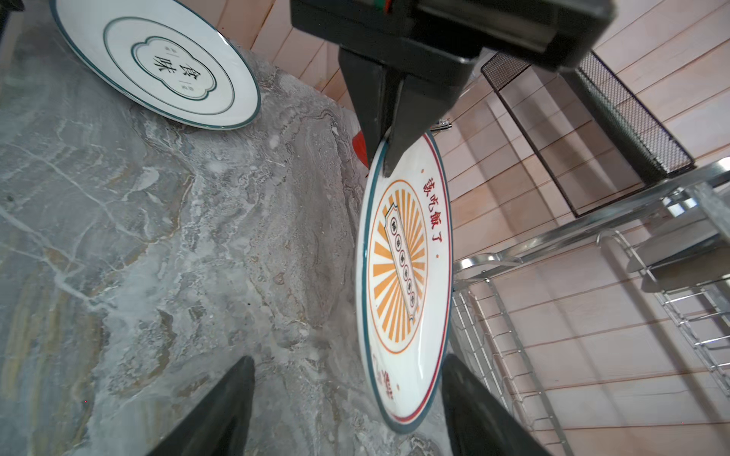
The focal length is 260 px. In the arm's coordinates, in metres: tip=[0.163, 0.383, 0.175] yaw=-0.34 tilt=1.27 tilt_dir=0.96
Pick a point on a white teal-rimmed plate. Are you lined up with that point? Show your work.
White teal-rimmed plate: at (148, 45)
Where the gripper would land, going straight down: (199, 414)
Gap right in the image ≈ -0.175 m
Gap up in the image ≈ 0.326 m
Image right, in the arm's axes = (cos(yaw), sin(yaw)) = (cos(-0.34), sin(-0.34)) = (0.943, -0.333)
Image up, in the arm's axes = (-sin(yaw), cos(yaw)) = (0.333, 0.943)
Move = gap right × image right + gap up × image up = -0.175 × (0.943, -0.333) + 0.326 × (0.333, 0.943) = (-0.056, 0.366) m
Target = tip + move = (0.163, 0.383) + (-0.056, 0.366) = (0.107, 0.749) m
Distance to move = √((-0.056)² + 0.366²) = 0.370 m
Lined up (within 0.02 m)? 0.370 ≥ 0.02, so no
